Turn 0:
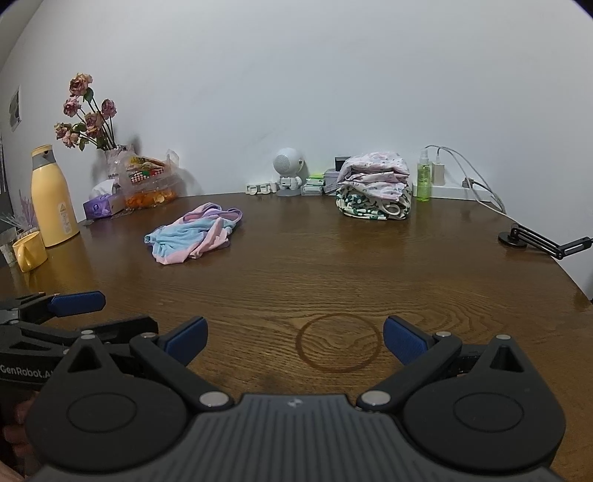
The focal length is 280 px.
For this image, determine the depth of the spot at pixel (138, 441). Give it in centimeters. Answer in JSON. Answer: {"result_cm": 3.7}
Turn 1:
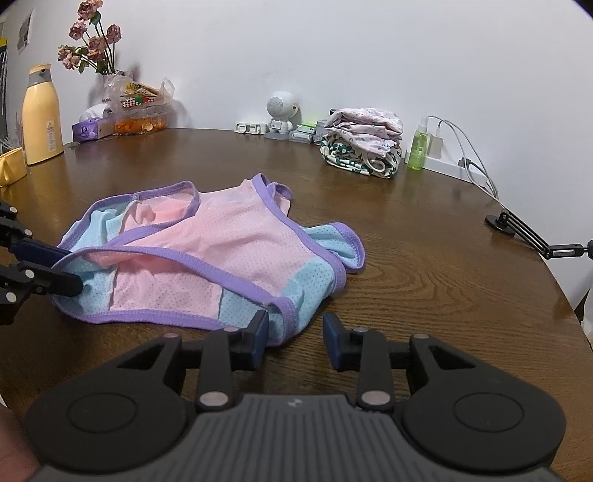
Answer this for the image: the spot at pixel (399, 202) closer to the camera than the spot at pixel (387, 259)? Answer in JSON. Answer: {"result": false}
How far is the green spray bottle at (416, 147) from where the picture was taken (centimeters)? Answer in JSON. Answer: {"result_cm": 55.5}
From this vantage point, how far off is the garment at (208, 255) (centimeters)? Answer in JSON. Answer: {"result_cm": 20.1}
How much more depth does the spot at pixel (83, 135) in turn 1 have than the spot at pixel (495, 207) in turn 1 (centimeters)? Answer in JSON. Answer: {"result_cm": 24.9}
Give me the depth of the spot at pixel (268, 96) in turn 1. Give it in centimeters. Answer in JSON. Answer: {"result_cm": 69.3}
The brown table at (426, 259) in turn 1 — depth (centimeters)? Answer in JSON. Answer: {"result_cm": 25.9}
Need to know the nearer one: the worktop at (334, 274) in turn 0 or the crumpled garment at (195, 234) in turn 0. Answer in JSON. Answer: {"result": "worktop"}
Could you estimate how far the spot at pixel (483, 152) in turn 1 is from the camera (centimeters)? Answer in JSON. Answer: {"result_cm": 56.2}
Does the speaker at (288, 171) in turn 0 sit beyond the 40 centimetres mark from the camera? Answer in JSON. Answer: {"result": true}
